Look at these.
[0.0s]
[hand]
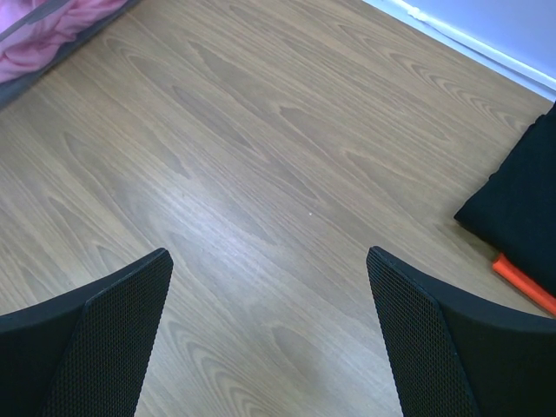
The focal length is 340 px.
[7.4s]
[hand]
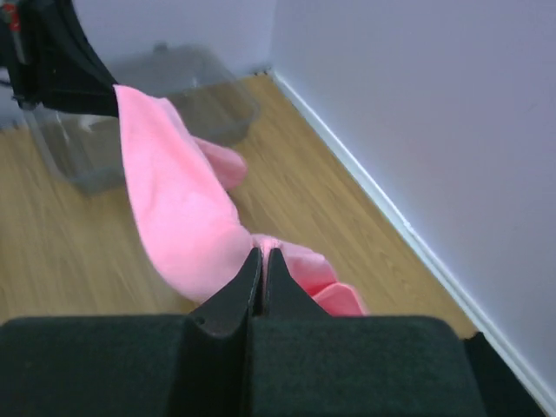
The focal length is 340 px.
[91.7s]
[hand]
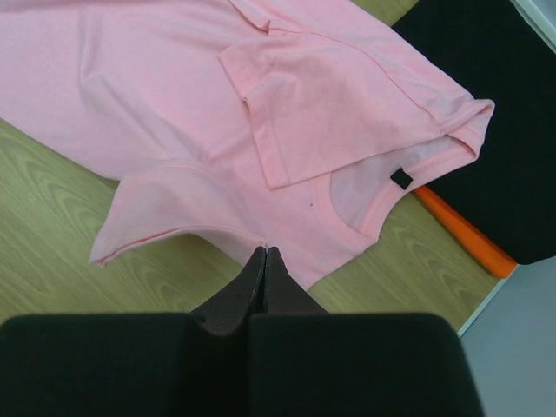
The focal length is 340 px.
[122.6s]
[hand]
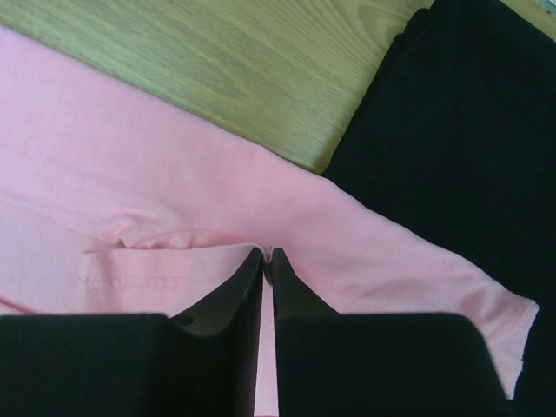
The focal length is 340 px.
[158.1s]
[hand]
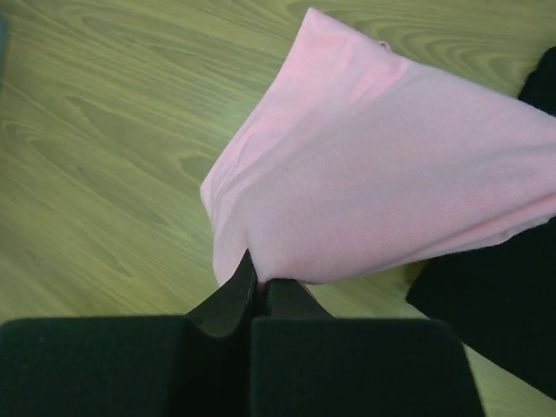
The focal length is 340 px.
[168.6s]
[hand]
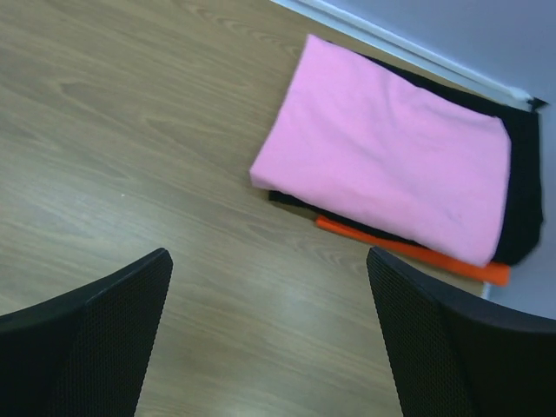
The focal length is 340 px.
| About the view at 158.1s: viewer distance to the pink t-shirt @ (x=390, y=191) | 6.4 inches |
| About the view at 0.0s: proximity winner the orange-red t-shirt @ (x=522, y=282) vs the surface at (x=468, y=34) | The orange-red t-shirt @ (x=522, y=282) |
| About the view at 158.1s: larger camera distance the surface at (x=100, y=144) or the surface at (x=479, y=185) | The surface at (x=100, y=144) |
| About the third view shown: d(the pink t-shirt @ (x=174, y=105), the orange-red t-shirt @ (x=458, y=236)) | 13.1 inches |
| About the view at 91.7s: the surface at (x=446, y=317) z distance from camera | 15.1 inches |
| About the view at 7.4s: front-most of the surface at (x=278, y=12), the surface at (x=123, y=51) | The surface at (x=123, y=51) |
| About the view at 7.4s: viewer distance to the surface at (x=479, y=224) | 23.5 inches |
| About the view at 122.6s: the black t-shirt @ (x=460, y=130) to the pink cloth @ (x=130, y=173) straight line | 7.5 inches |
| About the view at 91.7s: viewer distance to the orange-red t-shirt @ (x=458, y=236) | 14.9 inches |
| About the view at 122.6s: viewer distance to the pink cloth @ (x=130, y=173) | 8.1 inches |
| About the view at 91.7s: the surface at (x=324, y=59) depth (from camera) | 13.6 inches |
